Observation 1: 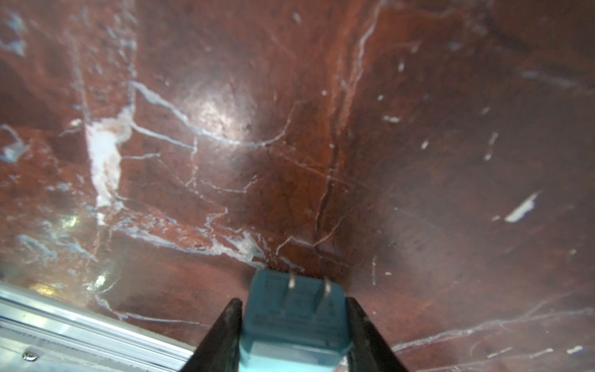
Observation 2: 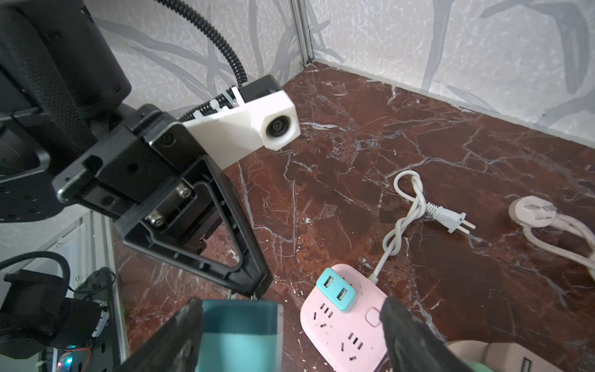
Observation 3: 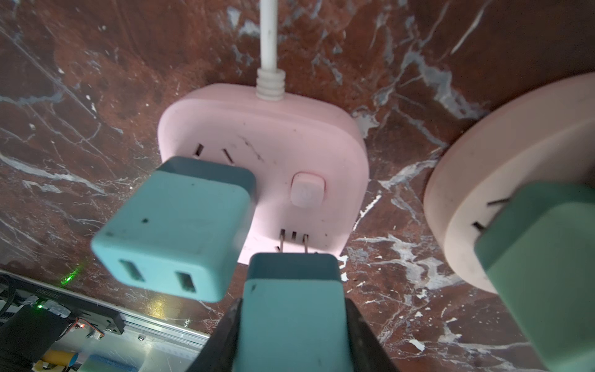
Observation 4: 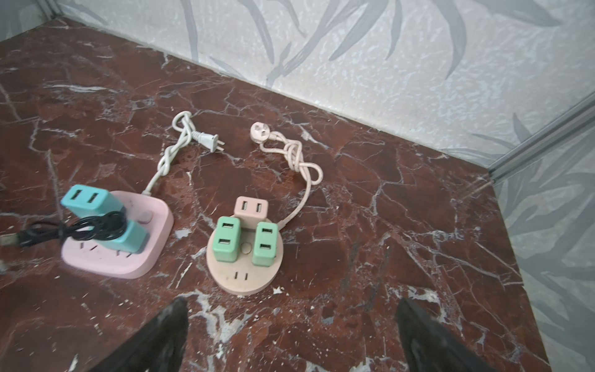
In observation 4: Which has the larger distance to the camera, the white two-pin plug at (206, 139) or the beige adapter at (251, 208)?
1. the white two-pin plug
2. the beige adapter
1.
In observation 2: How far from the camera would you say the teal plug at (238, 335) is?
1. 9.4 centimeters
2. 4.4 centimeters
1.
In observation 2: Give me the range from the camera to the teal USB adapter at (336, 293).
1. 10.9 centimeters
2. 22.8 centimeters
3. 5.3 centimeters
2.
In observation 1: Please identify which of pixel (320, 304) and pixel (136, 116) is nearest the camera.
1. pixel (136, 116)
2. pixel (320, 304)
1.
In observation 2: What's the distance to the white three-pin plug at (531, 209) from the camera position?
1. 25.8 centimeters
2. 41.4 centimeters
1.
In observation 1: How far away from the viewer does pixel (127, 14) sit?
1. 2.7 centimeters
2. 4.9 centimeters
2.
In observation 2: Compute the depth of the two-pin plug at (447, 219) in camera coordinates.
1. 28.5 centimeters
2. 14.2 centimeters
1.
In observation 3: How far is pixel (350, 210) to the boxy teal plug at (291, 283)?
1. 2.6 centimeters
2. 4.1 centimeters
2.
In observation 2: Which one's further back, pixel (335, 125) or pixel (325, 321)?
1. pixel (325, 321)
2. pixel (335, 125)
2.
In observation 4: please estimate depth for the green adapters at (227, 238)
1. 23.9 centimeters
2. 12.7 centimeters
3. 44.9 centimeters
1.
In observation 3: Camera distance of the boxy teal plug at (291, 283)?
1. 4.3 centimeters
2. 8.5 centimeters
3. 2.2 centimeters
2.
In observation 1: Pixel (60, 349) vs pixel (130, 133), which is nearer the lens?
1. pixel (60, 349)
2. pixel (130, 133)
2.
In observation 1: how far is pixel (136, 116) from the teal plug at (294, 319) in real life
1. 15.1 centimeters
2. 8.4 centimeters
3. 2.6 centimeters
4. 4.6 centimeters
2.
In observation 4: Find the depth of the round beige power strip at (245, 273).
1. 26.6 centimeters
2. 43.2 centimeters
1.
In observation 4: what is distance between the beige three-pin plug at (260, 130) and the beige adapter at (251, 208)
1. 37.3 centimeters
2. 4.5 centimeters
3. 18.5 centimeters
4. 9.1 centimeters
3.
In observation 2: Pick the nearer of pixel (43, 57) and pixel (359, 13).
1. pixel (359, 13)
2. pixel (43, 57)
2.
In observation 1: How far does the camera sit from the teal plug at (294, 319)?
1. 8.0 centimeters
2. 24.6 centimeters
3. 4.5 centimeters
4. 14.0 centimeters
1.
